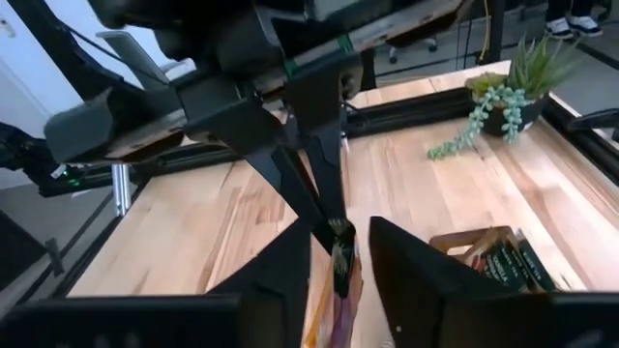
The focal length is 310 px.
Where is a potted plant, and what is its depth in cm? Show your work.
Pixel: (508, 96)
Opposite edges: (476, 76), (528, 126)
Span in the image = √((528 - 476)² + (126 - 76)²) = 72 px
Physical span ≈ 10.1 cm
Depth = focal length · physical span / span in the image = 310 · 10.1 / 72 = 43.5 cm
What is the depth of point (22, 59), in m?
2.255
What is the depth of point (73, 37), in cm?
51.1
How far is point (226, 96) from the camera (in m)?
0.123
